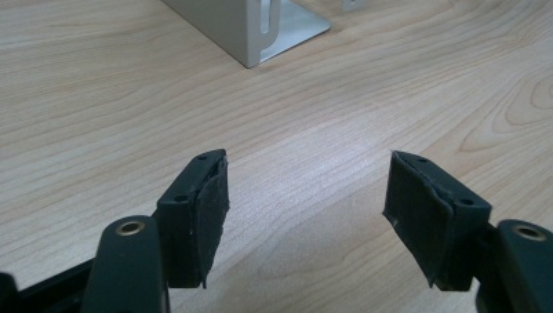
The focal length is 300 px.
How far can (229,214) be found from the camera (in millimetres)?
131

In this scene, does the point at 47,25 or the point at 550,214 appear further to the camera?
the point at 47,25

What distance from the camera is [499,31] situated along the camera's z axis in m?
0.249

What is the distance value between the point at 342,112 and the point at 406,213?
9.8cm

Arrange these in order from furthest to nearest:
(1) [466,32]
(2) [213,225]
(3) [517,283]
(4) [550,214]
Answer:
(1) [466,32]
(4) [550,214]
(2) [213,225]
(3) [517,283]

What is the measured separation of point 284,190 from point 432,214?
0.245 feet

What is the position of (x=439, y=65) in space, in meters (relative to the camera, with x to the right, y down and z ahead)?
(0.116, -0.065, 0.211)

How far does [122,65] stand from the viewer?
0.621ft

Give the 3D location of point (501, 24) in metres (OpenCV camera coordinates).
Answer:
(0.196, -0.115, 0.256)

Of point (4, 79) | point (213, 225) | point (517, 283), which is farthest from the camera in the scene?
point (4, 79)

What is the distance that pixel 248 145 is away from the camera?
156 mm

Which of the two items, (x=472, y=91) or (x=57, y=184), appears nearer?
(x=57, y=184)

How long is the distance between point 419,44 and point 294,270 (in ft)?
0.653

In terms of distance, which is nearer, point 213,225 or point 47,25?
point 213,225

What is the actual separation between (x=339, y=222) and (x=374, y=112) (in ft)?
0.255

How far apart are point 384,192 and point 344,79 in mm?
86

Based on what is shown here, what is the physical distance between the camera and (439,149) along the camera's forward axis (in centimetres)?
16.2

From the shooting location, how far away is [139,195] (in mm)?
134

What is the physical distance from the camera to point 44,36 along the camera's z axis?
20.3 cm

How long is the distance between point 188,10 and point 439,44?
0.632ft

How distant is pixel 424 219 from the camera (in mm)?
78

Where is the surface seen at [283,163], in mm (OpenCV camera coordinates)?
(4, 3, 150)

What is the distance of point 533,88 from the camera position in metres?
0.202
